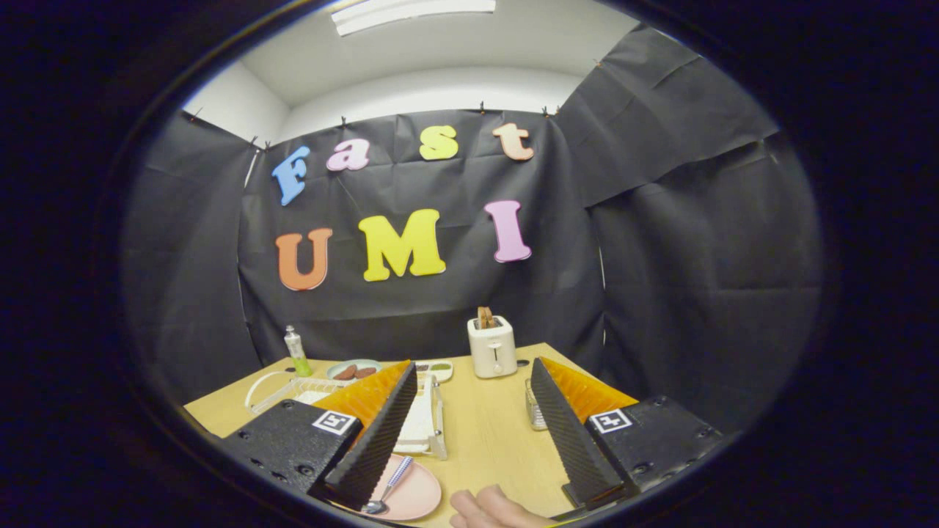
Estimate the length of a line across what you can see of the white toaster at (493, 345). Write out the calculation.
Real size: about 12.1 cm
Opposite edges: (470, 349), (514, 343)
Apparent size = sqrt((514 - 470)^2 + (349 - 343)^2) = 44 px
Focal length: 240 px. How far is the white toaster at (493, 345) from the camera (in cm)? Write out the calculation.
Depth = focal length * real size / apparent size = 240 * 12.1 / 44 = 66.0 cm
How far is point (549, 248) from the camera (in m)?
1.016
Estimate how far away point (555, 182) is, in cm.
102.4
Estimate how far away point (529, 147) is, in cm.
102.7
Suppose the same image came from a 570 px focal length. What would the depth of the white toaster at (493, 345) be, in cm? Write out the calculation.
Depth = focal length * real size / apparent size = 570 * 12.1 / 44 = 156.8 cm
